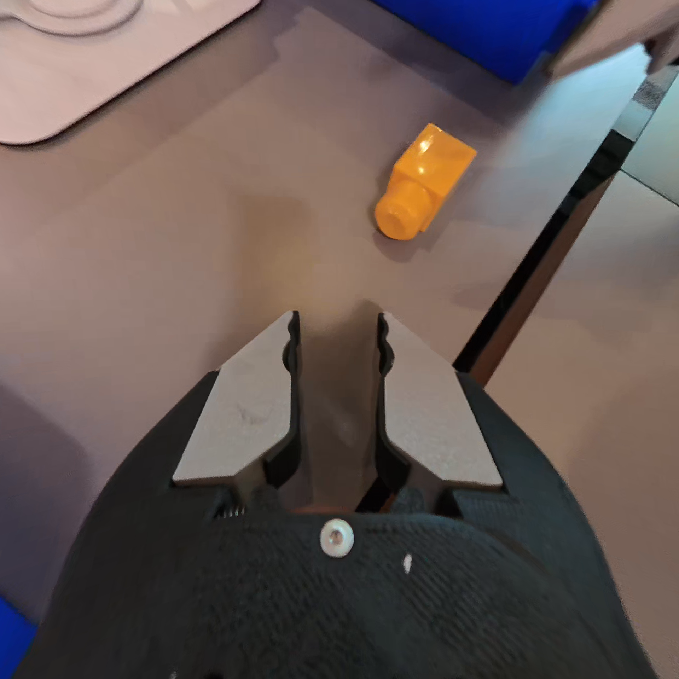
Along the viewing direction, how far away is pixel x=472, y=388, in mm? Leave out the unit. 87
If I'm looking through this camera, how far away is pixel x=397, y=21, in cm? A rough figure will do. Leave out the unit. 23
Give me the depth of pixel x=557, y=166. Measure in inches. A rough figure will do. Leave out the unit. 8
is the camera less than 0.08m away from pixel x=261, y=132 no
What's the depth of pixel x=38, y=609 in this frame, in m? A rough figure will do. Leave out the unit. 0.12
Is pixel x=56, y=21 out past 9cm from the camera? yes
